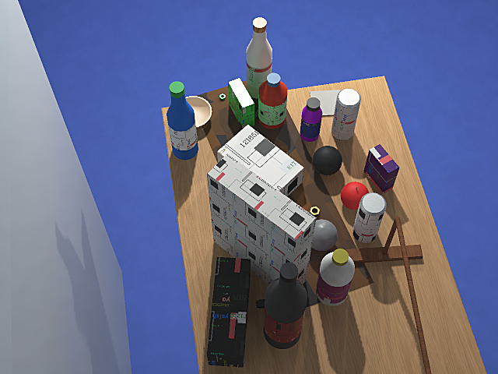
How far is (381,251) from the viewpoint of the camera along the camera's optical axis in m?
1.532

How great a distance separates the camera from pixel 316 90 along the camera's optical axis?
1.763 m

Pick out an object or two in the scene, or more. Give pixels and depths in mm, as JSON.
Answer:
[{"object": "box", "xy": [264, 160], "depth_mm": 1587}, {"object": "bottle", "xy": [285, 308], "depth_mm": 1266}]

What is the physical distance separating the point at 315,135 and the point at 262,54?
0.222m

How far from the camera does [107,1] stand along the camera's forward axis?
3.154 meters

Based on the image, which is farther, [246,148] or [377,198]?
[246,148]

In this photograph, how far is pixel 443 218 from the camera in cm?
261.4

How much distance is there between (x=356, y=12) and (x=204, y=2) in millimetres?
662

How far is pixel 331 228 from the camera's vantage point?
150.3 centimetres

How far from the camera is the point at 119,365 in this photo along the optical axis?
205.8 cm

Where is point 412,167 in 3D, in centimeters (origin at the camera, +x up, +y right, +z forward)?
(4.5, 37.5, 165.3)

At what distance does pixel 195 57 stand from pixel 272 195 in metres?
1.810

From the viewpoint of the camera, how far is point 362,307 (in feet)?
4.868

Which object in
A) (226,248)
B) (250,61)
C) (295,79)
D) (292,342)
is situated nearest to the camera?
(292,342)

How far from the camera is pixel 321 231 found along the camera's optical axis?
4.910 ft

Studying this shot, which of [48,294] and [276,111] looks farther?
[276,111]

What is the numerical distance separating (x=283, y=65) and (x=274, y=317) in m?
1.830

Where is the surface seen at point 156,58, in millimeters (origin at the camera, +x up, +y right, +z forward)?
(530, -381, 2991)
